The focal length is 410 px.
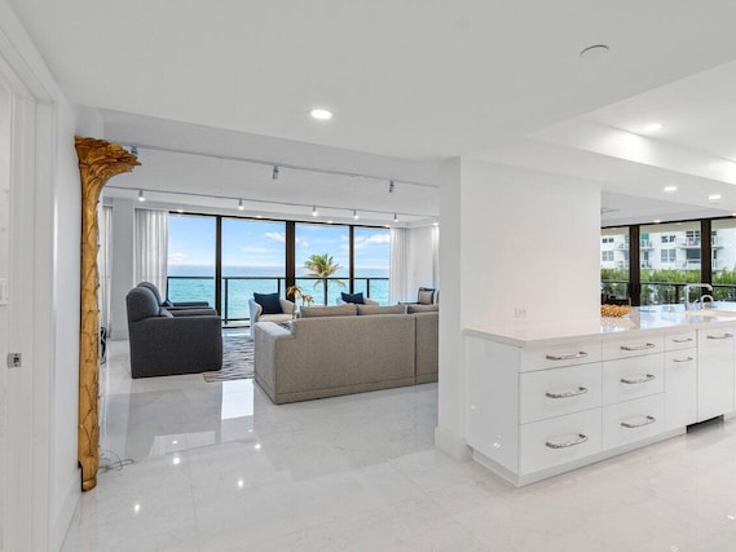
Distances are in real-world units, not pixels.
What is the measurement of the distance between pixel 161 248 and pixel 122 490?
6.31m

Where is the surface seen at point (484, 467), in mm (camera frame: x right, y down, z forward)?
(772, 1264, 2707)

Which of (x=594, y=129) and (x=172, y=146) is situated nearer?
(x=594, y=129)

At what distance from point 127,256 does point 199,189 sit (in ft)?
6.59

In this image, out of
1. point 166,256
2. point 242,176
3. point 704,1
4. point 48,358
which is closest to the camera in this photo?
point 704,1

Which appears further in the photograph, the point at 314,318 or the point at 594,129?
the point at 314,318

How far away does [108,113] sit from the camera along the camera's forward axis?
9.99 ft

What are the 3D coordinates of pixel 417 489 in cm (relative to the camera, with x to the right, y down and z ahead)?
(29, 126, 244)

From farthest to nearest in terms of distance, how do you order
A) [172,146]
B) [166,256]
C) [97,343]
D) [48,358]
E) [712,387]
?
[166,256], [172,146], [712,387], [97,343], [48,358]

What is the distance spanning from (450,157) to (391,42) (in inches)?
59.2

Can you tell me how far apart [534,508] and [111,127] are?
407cm

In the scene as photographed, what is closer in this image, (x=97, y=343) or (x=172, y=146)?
(x=97, y=343)

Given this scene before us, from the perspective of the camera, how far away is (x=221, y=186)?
589cm

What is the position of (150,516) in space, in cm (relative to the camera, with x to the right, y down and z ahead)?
(-113, 125, 218)

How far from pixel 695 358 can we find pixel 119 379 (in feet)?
18.6

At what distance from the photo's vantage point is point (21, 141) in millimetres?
1816

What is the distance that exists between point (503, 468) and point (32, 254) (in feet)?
8.96

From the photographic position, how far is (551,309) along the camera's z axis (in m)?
3.28

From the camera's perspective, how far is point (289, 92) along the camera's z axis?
2.01 m

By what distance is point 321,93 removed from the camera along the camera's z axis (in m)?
2.02

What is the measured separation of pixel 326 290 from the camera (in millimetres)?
9859

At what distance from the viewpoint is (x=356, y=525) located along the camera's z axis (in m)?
2.10

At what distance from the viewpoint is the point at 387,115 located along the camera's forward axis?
227 centimetres
